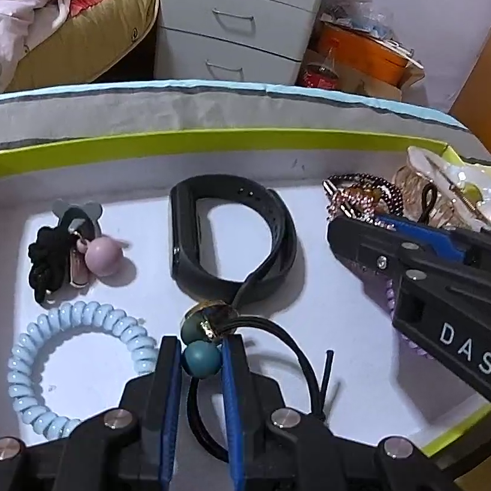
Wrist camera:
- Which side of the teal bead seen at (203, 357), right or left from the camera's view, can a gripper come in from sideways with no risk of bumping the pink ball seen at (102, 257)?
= right
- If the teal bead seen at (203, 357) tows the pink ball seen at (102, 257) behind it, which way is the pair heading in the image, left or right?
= right
